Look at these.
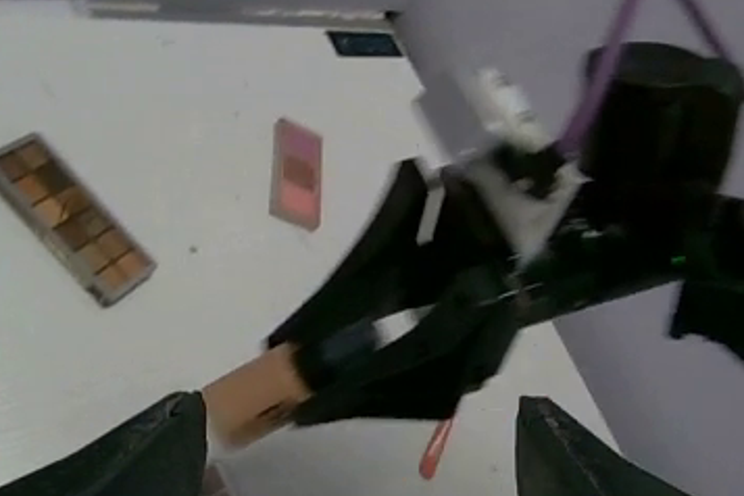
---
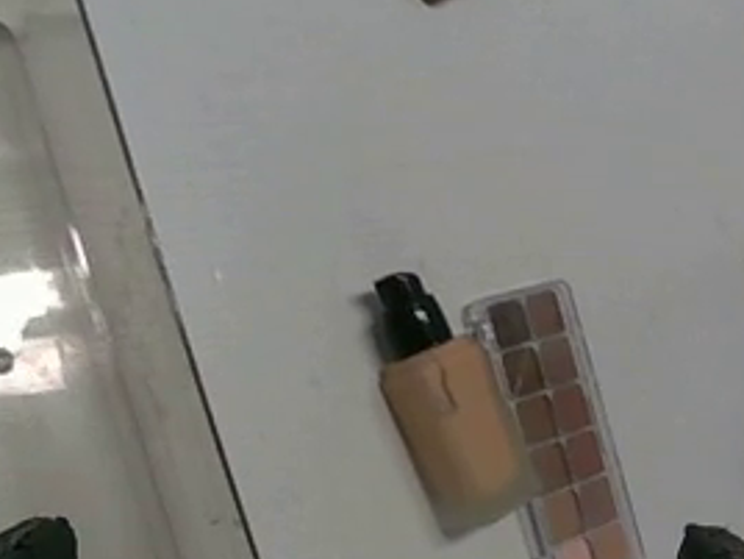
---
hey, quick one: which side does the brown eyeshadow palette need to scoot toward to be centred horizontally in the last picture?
left
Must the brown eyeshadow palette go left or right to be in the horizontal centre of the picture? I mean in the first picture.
right
